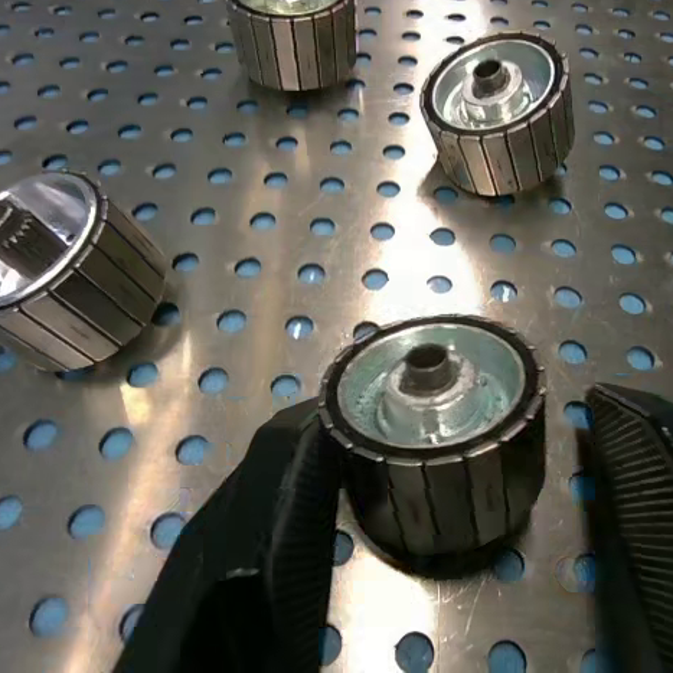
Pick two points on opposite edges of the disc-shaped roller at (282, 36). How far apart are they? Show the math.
True size ≈ 3.5 cm
Edge pixels: (234, 36), (355, 36)
Size in pixels = 355 - 234 = 121 px
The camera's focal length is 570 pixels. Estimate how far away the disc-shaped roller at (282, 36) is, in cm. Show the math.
Distance = focal length · true size / size in pixels = 570 · 3.5 / 121 = 16.5 cm
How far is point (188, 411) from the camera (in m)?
0.115
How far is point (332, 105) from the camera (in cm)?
17.0
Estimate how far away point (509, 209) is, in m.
0.147
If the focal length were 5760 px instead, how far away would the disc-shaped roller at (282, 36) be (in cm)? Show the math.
Distance = focal length · true size / size in pixels = 5760 · 3.5 / 121 = 166.6 cm
